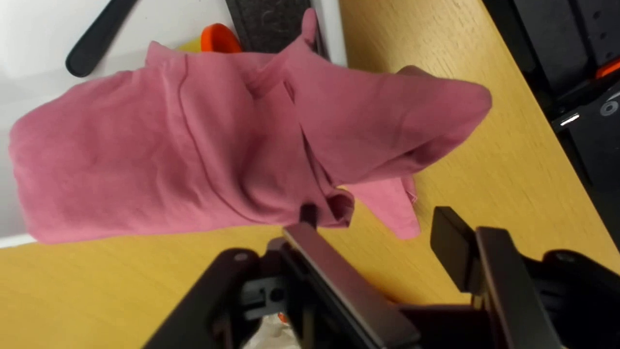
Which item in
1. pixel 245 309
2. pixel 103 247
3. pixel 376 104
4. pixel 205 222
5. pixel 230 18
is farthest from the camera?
pixel 103 247

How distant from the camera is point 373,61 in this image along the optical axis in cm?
28.4

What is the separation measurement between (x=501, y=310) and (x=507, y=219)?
33.3 cm

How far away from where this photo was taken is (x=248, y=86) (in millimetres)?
193

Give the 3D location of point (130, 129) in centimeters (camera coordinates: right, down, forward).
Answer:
(-9.7, -2.5, 19.0)

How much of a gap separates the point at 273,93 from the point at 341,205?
7.0 centimetres

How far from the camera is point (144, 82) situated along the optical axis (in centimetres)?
19.7

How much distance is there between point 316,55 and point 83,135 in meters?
0.133

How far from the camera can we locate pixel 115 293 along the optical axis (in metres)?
0.457

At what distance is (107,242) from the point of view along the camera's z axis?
1.331 feet

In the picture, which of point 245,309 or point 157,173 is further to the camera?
point 157,173

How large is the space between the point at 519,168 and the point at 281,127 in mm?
268

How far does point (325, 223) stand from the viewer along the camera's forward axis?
169mm

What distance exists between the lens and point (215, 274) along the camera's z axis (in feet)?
0.340

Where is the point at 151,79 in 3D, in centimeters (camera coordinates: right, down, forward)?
(-8.9, -5.4, 19.7)

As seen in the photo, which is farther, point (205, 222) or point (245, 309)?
point (205, 222)

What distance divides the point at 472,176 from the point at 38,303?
55.4 cm

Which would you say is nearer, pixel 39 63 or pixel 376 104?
pixel 376 104

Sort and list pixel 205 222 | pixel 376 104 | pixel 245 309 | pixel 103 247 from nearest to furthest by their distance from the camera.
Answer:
pixel 245 309
pixel 376 104
pixel 205 222
pixel 103 247

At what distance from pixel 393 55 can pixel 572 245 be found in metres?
0.308

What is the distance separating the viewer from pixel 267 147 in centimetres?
17.7

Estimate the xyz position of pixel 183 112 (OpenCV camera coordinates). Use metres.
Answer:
(-0.067, -0.033, 0.185)

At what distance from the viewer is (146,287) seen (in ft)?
1.476
